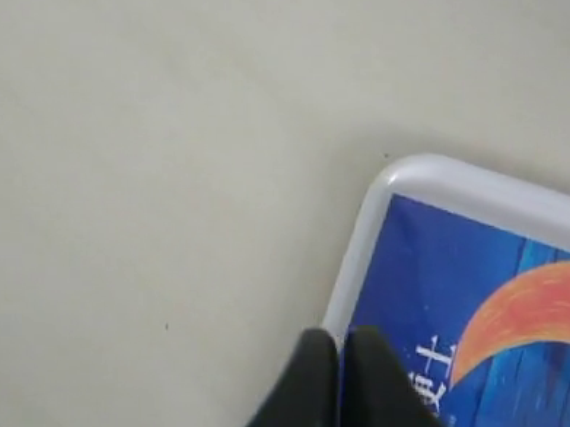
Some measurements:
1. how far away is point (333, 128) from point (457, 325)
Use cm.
approximately 12.0 cm
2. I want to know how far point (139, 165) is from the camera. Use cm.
approximately 39.3 cm
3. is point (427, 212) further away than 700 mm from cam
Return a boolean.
false
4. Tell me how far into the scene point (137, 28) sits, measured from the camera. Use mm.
approximately 407 mm
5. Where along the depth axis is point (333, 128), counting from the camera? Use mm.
approximately 379 mm
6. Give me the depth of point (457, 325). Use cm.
approximately 34.3 cm
